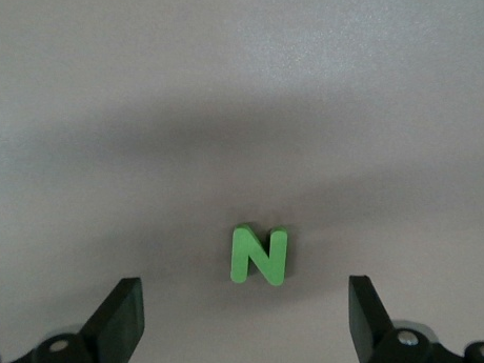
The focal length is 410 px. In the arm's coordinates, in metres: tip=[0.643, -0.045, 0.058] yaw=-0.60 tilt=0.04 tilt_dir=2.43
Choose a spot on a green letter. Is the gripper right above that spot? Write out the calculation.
Green letter: at (247, 248)
Where the gripper would land: (255, 237)
Offset right in the picture ≈ -0.004 m
Offset up in the picture ≈ -0.006 m
Picture right, in the arm's axes = (cos(yaw), sin(yaw)) = (cos(-0.60), sin(-0.60)) = (0.825, -0.565)
Picture up, in the arm's axes = (-sin(yaw), cos(yaw)) = (0.565, 0.825)
Move = offset right · picture right + offset up · picture up = -0.004 · (0.825, -0.565) + (-0.006) · (0.565, 0.825) = (-0.007, -0.003) m
Goal = tip + move = (0.643, -0.045) + (-0.007, -0.003) = (0.636, -0.048) m
Distance to move = √((-0.007)² + (-0.003)²) = 0.008 m
Lined up (within 0.02 m)? 0.008 < 0.02, so yes
